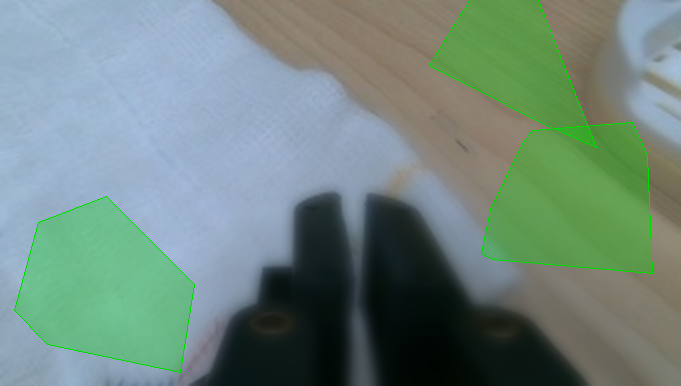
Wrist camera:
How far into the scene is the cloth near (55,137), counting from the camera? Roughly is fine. 155 millimeters
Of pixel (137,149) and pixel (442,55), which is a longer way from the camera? Pixel (442,55)
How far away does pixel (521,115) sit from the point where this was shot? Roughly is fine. 167 millimeters
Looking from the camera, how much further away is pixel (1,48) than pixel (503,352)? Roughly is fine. 116 millimeters
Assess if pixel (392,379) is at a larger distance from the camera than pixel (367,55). Nope
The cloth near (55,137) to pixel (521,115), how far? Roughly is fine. 139 millimeters
